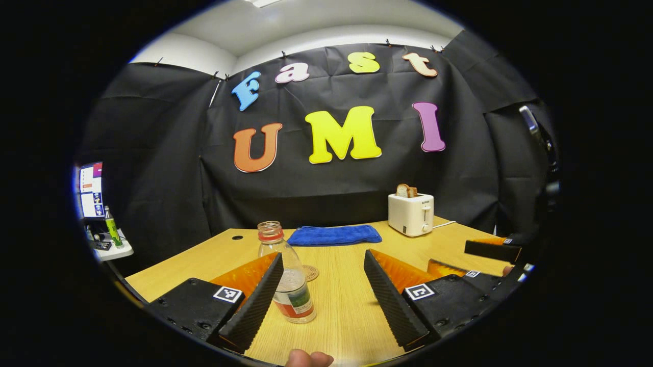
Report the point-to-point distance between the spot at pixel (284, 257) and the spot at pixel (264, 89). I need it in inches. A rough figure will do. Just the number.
41
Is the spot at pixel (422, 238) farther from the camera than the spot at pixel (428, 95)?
no
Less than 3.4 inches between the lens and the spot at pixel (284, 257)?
no
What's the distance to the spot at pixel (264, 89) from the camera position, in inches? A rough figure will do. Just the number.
31
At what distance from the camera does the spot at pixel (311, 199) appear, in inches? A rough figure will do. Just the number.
28
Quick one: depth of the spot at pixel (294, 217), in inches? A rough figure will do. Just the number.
29
